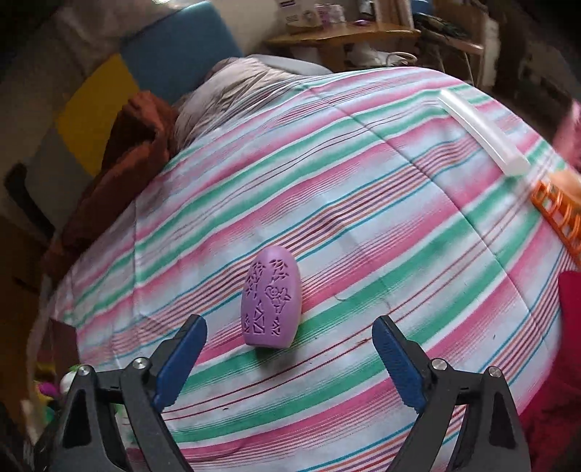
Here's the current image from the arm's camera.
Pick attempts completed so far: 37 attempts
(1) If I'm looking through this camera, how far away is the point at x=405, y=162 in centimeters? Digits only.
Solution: 18.6
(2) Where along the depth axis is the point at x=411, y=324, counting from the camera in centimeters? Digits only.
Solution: 12.9
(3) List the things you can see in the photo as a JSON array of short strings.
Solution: ["striped cloth", "small purple object", "two dark gripper fingers", "white bar-shaped object", "orange object with holes", "brown cloth", "blue, yellow and grey fabric", "wooden furniture"]
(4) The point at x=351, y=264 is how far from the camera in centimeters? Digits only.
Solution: 16.1
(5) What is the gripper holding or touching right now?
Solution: The gripper isn't holding anything.
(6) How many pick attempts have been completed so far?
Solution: 37 pick attempts have been completed so far.
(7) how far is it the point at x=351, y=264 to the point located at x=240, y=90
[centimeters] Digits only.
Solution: 42.3
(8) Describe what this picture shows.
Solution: An open two-fingered gripper is over a striped cloth with a small purple object lying on it, with other fabrics and household items around the edges.
